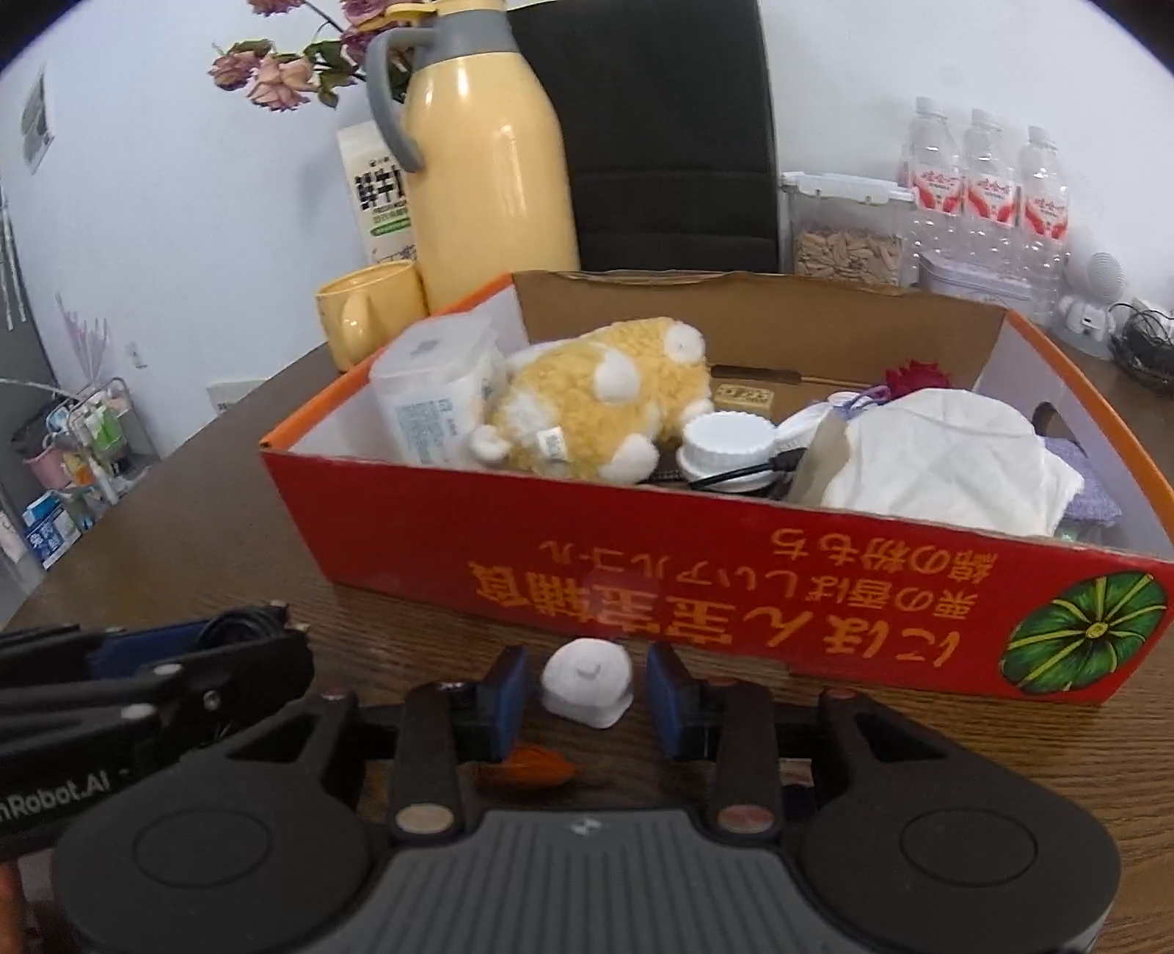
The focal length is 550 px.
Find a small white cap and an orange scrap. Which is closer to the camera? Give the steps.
Small white cap: at (587, 678), depth ~ 16.2 cm
Orange scrap: at (529, 767), depth ~ 14.1 cm
Comparison: 14.1 < 16.2
Closer to the camera: orange scrap
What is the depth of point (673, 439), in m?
0.216
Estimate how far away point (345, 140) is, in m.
0.418
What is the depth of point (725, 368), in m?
0.335
